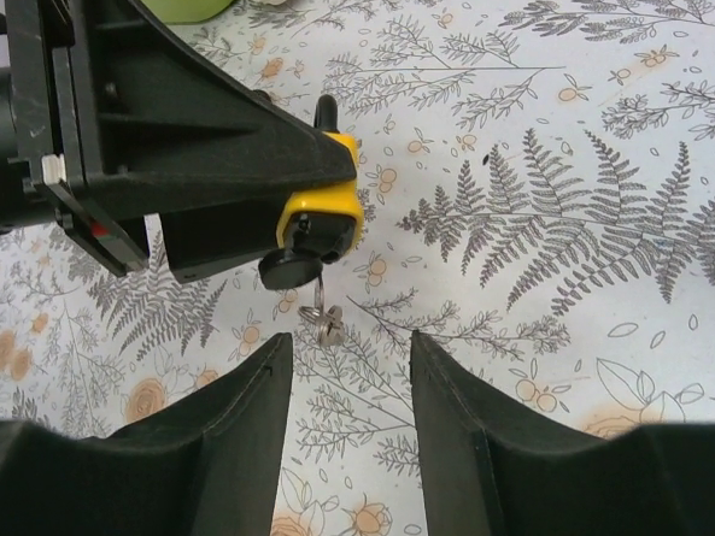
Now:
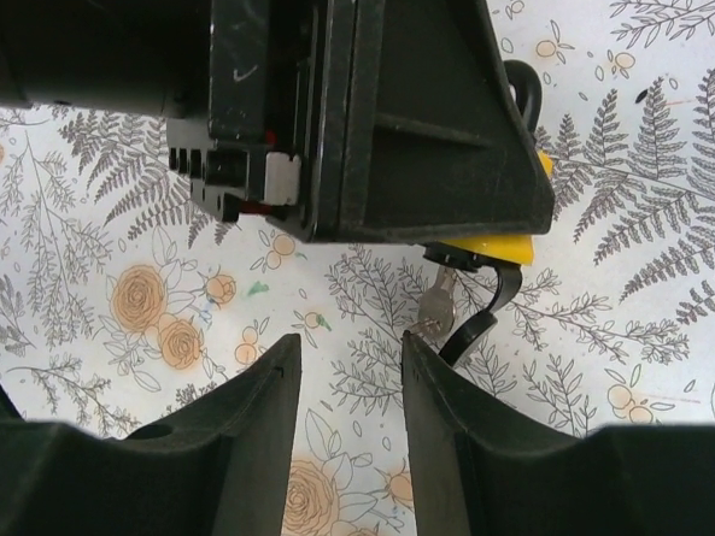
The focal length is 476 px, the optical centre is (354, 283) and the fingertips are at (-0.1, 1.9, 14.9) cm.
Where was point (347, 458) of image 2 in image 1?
[318, 505]
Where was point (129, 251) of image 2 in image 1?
[138, 370]
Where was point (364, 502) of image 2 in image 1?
out of view
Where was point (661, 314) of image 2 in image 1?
[540, 313]
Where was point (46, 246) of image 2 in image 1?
[76, 383]
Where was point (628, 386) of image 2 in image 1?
[530, 378]
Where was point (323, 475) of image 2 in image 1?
[300, 526]
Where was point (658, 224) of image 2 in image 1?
[521, 244]
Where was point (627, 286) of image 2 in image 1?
[509, 297]
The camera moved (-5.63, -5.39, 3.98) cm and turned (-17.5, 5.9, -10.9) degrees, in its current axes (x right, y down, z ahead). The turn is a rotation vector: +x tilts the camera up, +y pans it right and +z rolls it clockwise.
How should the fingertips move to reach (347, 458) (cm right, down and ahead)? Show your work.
In image 1: (318, 505)
Lens distortion: small
Corrected for the turn = (318, 505) rotated by (17.5, -5.9, 10.9) degrees = (248, 334)
Shift in y = 334 - 458 = -124 px
Pixels from centre = 334 - 283 = 51 px
Depth = (focal length * move down - pixels from centre * move ahead) / shift = (476 * (-5.39) - 51 * 3.98) / (-124) = (-2565.64 - 202.98) / (-124) = -2768.62 / (-124) = 22.3 cm
Right of the camera = (x - centre x) * depth / focal length = (347 - 354) * 22.3 / 476 = -0.3 cm
Down from the camera = (y - centre y) * depth / focal length = (458 - 283) * 22.3 / 476 = 8.2 cm
Offset = (right, down, depth) - fingertips = (-0.3, 8.2, 22.3) - (-0.1, 1.9, 14.9) = (-0.2, 6.3, 7.4) cm
If I closed now, would that point be between the fingertips? no
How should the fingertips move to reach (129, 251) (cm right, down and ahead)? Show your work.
In image 1: (138, 370)
Lens distortion: small
Corrected for the turn = (138, 370) rotated by (17.5, -5.9, 10.9) degrees = (75, 175)
Shift in y = 175 - 251 = -76 px
Pixels from centre = 175 - 283 = -108 px
Depth = (focal length * move down - pixels from centre * move ahead) / shift = (476 * (-5.39) - (-108) * 3.98) / (-76) = (-2565.64 - (-429.84)) / (-76) = -2135.8 / (-76) = 28.1 cm
Right of the camera: about -13.5 cm
Down from the camera: about -1.9 cm
Offset = (right, down, depth) - fingertips = (-13.5, -1.9, 28.1) - (-0.1, 1.9, 14.9) = (-13.4, -3.8, 13.2) cm
If I closed now, would that point be between the fingertips? no
